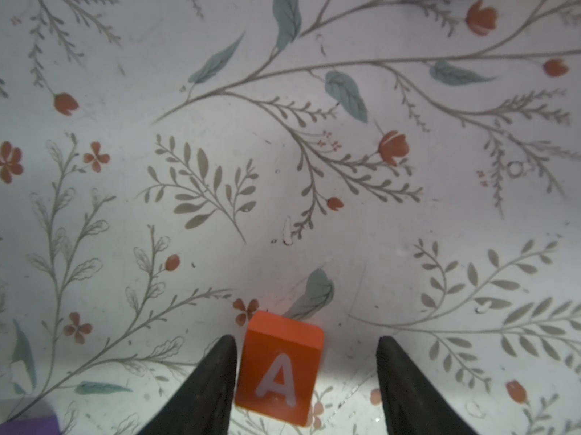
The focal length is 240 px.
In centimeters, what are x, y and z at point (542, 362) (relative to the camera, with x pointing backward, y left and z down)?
(-8.9, -9.9, 5.3)

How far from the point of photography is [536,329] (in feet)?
0.292

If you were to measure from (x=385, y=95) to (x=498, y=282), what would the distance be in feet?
0.267

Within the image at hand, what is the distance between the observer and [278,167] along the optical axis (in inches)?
4.02

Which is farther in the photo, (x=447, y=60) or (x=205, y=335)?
(x=205, y=335)

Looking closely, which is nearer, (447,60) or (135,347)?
(447,60)

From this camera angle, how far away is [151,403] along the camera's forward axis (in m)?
0.120

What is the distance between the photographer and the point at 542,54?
82 mm

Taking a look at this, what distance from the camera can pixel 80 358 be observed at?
0.125 metres

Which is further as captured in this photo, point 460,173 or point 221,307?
point 221,307

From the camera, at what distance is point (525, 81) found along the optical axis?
84 millimetres

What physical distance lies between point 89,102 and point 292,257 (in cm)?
11.1

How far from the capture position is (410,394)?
6.7 cm

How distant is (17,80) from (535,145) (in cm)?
22.2

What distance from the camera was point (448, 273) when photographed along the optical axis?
0.093 meters

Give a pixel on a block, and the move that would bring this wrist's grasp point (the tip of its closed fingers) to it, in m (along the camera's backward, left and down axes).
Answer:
[280,369], offset (0.005, 0.011, 0.003)

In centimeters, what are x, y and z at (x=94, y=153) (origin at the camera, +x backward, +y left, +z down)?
(-11.6, 8.8, -2.7)

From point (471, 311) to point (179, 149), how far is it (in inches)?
5.35
